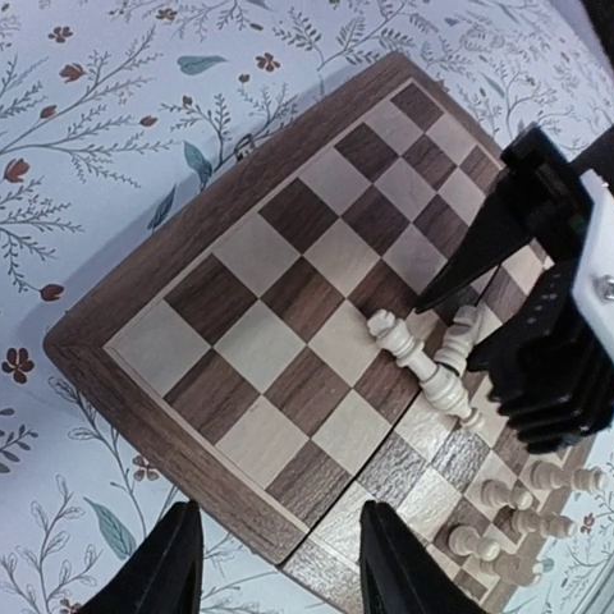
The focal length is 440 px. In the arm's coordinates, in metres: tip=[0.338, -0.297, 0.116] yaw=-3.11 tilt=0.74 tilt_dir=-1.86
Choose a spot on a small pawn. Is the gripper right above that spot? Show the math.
Small pawn: pixel (467, 543)
Where the gripper would land: (226, 472)
Gap right in the image ≈ 0.119 m
Gap up in the image ≈ -0.045 m
Image right, in the arm's axes = (cos(yaw), sin(yaw)) = (cos(-3.11), sin(-3.11)) = (-1.000, -0.032)
Image up, in the arm's axes = (-sin(yaw), cos(yaw)) = (0.032, -1.000)
Move = gap right · image right + gap up · image up = 0.119 · (-1.000, -0.032) + (-0.045) · (0.032, -1.000) = (-0.120, 0.041) m
Goal = tip + move = (0.338, -0.297) + (-0.120, 0.041) = (0.218, -0.256) m
Distance to move = √((-0.120)² + 0.041²) = 0.127 m
Lined up (within 0.02 m)? 0.127 ≥ 0.02, so no
